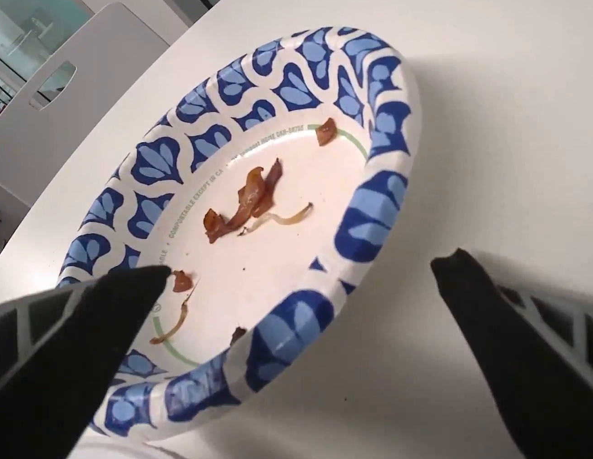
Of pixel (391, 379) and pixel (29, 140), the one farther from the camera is pixel (29, 140).
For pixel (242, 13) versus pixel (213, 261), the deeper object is pixel (242, 13).
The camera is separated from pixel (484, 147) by 15 centimetres.
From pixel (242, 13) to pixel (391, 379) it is 39 centimetres.
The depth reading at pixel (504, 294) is 9 centimetres.
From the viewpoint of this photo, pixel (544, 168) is 13 centimetres away.
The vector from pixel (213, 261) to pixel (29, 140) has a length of 81 centimetres.
